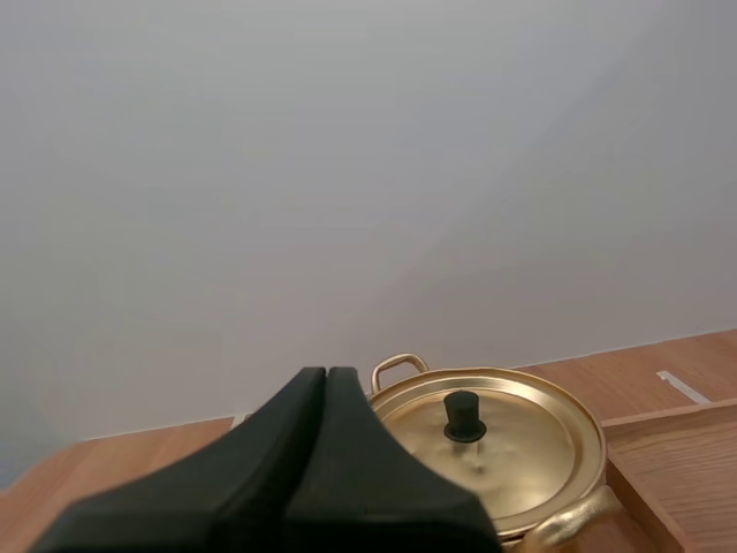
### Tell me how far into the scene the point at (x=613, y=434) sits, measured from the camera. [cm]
35.6 centimeters

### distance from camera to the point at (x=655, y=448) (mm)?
342 millimeters

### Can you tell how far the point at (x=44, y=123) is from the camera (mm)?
405 millimeters

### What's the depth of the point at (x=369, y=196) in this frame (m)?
0.446 meters

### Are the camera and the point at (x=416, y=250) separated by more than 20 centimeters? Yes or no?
yes

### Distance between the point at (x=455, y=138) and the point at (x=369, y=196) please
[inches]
4.0 inches

